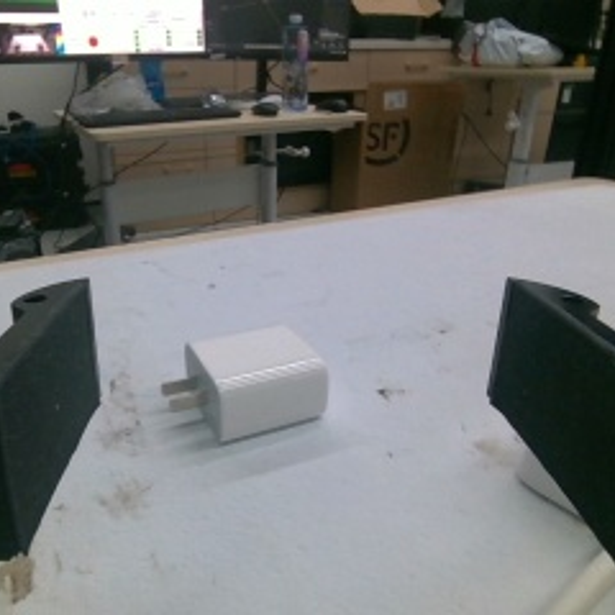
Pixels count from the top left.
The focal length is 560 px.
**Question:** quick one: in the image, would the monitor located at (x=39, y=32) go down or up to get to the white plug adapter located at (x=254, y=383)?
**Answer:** down

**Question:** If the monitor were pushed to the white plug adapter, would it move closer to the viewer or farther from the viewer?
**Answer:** closer

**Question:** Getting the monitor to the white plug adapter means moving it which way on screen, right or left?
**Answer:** right

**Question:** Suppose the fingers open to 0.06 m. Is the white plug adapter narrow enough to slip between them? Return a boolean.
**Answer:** true

